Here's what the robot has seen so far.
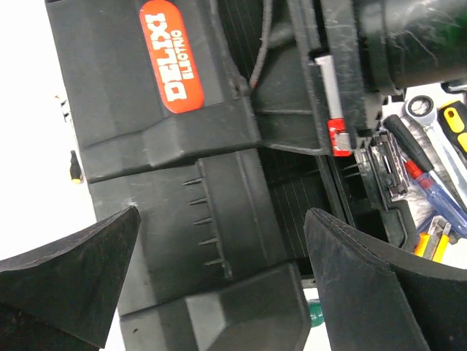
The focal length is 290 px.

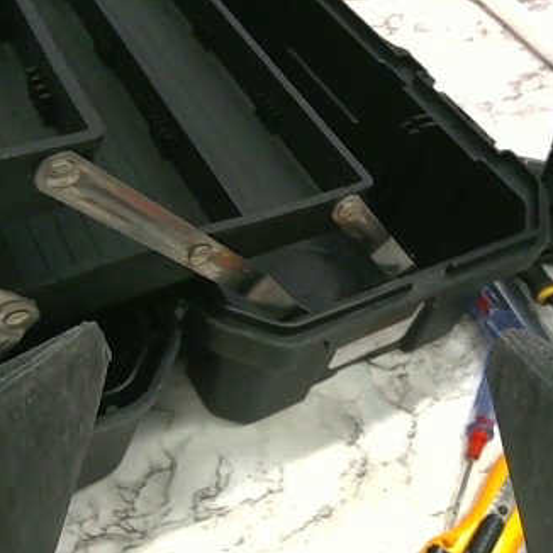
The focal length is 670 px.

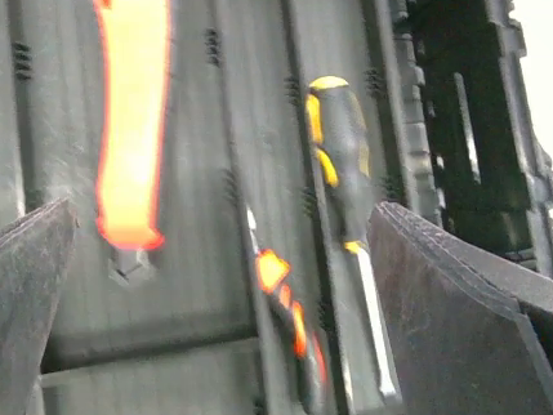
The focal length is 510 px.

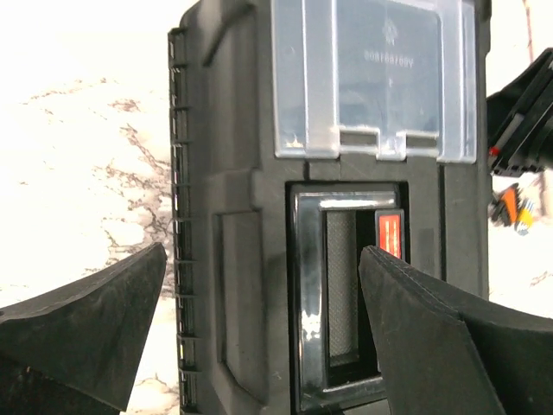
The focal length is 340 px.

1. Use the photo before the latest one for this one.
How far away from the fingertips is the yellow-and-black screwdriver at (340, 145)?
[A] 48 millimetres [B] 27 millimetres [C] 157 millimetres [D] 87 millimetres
[C]
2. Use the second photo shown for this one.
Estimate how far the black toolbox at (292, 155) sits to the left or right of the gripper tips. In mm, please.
10 millimetres left
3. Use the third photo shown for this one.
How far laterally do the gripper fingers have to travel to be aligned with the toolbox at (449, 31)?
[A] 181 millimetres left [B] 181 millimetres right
[B]
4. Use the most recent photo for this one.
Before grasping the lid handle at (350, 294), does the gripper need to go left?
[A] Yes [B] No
[B]
